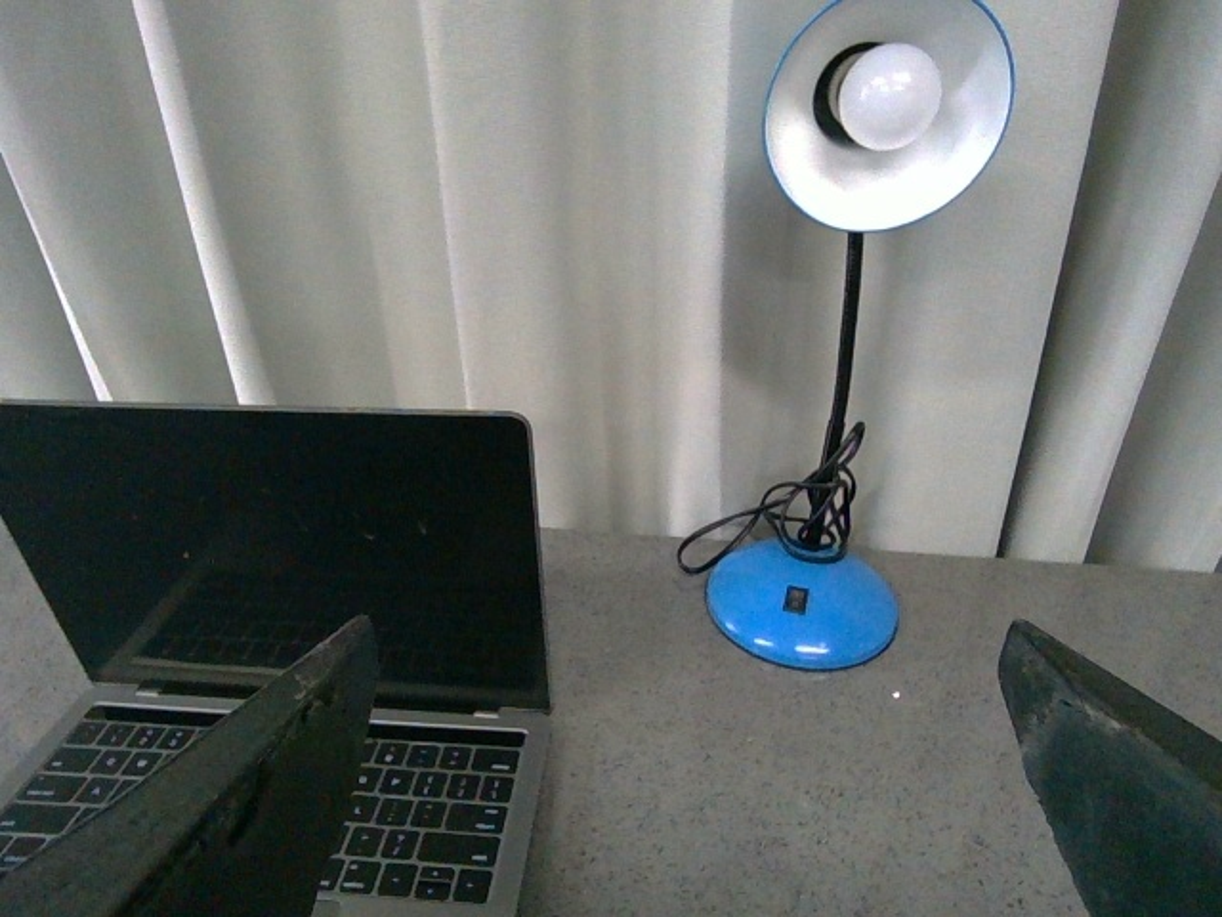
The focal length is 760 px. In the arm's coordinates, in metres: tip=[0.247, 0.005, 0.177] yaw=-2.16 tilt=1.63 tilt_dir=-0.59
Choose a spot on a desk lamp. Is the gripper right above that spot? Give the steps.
Desk lamp: pixel (888, 115)
Spot straight below the gripper: below the image
Gap right in the image: about 0.123 m
Gap up in the image: about 0.319 m
Image right, in the arm's axes = (cos(yaw), sin(yaw)) = (cos(-2.16), sin(-2.16)) = (-0.556, -0.831)
Image up, in the arm's axes = (-sin(yaw), cos(yaw)) = (0.831, -0.556)
Move = gap right * image right + gap up * image up = 0.123 * (-0.556, -0.831) + 0.319 * (0.831, -0.556) = (0.197, -0.280) m
New position = tip + move = (0.247, 0.005) + (0.197, -0.280) = (0.444, -0.275) m
Distance to move = sqrt(0.197^2 + (-0.280)^2) = 0.342 m
Lined up (within 0.02 m)? 0.342 >= 0.02, so no
